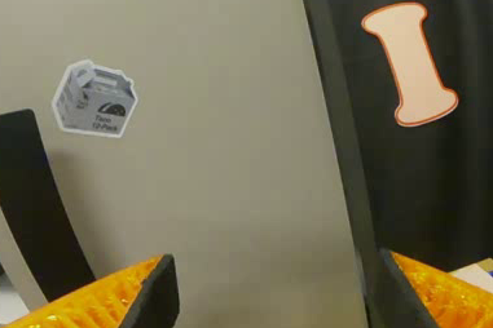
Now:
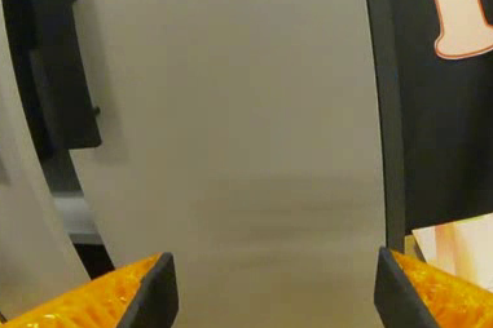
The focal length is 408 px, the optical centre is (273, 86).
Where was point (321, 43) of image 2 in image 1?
[294, 168]
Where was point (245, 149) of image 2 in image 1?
[230, 267]
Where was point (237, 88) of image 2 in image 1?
[217, 216]
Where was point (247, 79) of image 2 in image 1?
[226, 207]
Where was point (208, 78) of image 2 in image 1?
[189, 208]
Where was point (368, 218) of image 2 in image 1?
[350, 312]
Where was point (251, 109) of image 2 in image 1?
[233, 233]
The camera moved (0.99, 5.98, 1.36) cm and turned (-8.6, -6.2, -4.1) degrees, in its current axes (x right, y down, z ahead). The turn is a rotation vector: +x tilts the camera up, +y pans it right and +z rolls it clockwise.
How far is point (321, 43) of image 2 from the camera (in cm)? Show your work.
In image 1: (294, 168)
Lens distortion: too large to triangulate
Estimated depth: about 28.3 cm
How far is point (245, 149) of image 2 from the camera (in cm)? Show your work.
In image 1: (230, 267)
Lens distortion: too large to triangulate
Estimated depth: about 29.3 cm
